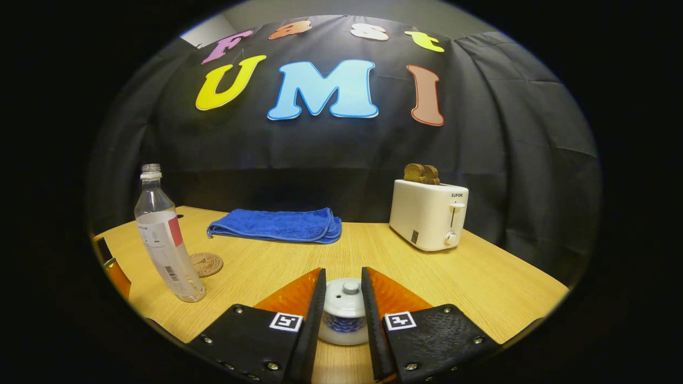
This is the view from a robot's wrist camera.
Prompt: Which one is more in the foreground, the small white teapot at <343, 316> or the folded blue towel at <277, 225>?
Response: The small white teapot.

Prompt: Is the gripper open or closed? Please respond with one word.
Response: Open

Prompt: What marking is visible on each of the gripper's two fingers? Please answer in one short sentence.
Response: Each finger bears a square black-and-white fiducial marker.

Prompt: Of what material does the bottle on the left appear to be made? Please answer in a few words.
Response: Clear plastic

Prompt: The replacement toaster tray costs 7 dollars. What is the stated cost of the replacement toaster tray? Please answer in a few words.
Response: 7 dollars

